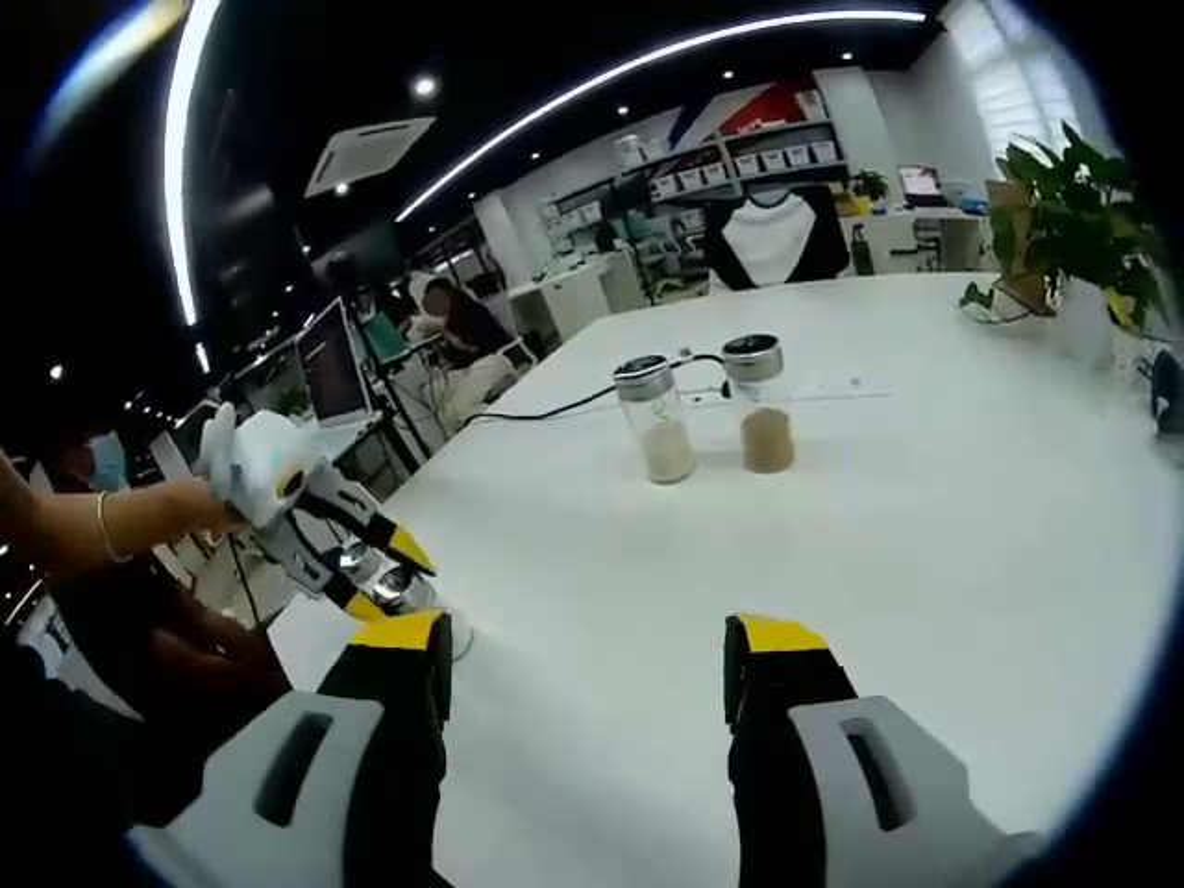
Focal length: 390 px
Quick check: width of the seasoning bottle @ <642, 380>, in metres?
0.051
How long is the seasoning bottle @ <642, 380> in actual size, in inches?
4.9
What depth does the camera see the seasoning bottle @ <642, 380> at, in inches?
13.4
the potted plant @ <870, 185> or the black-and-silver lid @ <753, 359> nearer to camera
black-and-silver lid
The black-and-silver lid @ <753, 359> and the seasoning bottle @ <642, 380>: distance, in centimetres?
9.9
